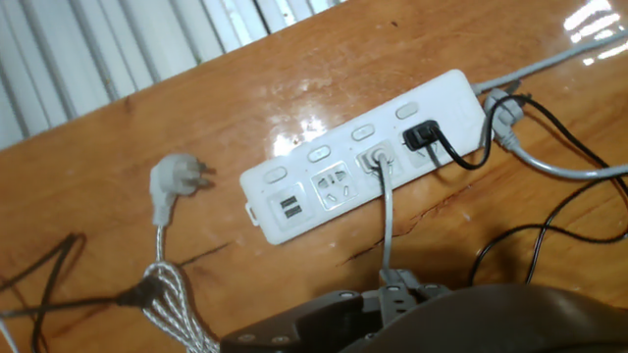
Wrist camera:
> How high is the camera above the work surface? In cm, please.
40.9 cm
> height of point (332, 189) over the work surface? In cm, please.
3.2 cm
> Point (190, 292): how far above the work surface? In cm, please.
0.0 cm
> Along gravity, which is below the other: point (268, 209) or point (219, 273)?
point (219, 273)
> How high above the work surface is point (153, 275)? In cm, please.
2.0 cm
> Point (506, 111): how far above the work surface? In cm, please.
2.6 cm
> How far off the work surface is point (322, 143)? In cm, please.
3.2 cm
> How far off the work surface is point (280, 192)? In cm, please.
3.2 cm
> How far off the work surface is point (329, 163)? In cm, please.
3.2 cm
